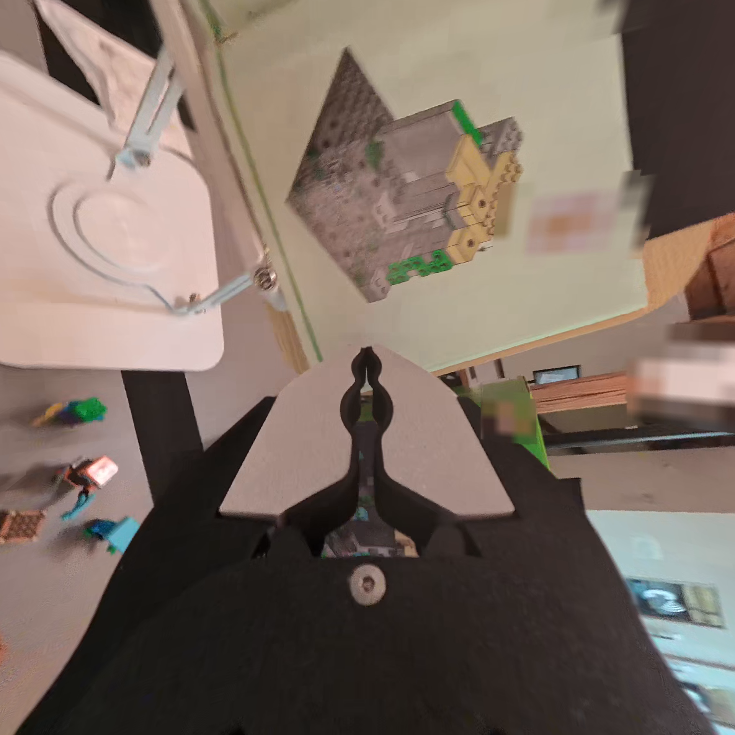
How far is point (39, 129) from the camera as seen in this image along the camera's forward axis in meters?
0.23

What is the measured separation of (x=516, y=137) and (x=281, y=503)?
18.1 centimetres

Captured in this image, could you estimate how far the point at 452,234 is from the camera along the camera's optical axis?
15.4cm

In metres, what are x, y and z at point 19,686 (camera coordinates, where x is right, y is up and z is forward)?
(-0.191, -0.175, 0.169)

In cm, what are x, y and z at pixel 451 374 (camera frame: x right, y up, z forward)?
(38.3, -3.1, 140.7)

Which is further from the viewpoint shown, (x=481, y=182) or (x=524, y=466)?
(x=481, y=182)

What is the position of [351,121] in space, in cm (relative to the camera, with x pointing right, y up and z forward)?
(-0.7, 11.7, 14.7)

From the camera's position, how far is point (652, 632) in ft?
11.64

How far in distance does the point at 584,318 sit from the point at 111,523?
1.002ft

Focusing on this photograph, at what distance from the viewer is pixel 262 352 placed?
0.36 metres

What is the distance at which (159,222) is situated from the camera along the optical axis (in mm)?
283

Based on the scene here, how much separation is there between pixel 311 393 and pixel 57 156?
0.995ft

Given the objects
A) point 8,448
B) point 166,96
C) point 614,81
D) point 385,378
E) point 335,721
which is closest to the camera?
point 335,721

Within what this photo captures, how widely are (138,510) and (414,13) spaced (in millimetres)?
341

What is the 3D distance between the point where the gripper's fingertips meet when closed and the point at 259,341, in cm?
25.4

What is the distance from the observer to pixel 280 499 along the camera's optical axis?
0.218 ft

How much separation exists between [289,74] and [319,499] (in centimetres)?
18.6

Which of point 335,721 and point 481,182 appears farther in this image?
point 481,182

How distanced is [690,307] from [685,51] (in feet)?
20.95

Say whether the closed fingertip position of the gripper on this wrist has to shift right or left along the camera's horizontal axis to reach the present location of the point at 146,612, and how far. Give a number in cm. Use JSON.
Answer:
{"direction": "left", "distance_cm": 3.6}

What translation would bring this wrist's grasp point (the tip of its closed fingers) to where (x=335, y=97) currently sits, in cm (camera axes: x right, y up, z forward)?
(-1.5, 11.9, 0.1)

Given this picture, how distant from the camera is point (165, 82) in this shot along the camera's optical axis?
21.8 cm

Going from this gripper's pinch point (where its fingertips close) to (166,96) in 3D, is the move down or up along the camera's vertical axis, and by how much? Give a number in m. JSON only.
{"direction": "up", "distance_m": 0.191}

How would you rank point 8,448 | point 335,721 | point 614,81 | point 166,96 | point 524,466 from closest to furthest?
1. point 335,721
2. point 524,466
3. point 614,81
4. point 8,448
5. point 166,96

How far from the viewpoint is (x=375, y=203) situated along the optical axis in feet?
0.50

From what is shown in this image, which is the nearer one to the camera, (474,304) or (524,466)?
(524,466)

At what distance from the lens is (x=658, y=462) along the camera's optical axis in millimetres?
4186
